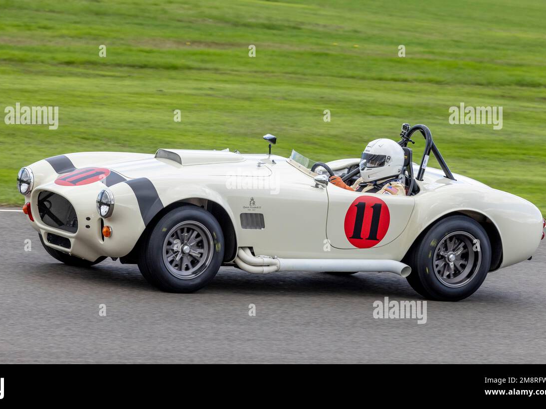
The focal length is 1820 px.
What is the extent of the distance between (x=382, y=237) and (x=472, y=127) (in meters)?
24.5

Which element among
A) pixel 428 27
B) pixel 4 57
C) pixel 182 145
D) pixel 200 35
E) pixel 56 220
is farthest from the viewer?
pixel 428 27

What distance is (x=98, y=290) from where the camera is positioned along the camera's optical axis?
13689 mm

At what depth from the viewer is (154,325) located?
12.0 metres

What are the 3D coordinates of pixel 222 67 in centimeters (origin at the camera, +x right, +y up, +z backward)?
(-127, 348, -4596)

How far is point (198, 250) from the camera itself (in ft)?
44.5

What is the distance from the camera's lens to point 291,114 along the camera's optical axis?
121 ft

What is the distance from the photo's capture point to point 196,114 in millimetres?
35548

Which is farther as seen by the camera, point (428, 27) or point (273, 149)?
point (428, 27)

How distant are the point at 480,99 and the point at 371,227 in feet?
101

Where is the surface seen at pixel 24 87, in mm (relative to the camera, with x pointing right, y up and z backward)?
(-5137, 2414, -37508)

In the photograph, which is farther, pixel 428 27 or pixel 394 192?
pixel 428 27

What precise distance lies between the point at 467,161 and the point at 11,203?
42.2 ft

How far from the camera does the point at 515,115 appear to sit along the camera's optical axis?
41533 mm

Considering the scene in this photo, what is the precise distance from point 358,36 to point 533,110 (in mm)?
17789

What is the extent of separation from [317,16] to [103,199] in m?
55.2

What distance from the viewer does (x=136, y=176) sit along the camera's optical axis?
1380cm

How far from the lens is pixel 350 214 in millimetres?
14312

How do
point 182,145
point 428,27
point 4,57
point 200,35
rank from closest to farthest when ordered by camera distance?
point 182,145 < point 4,57 < point 200,35 < point 428,27

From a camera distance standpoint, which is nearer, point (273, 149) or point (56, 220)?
point (56, 220)

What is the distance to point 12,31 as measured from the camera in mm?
48582

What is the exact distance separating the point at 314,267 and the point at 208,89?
26527mm

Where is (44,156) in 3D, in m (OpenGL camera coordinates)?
(-3.53, 0.74, -27.93)
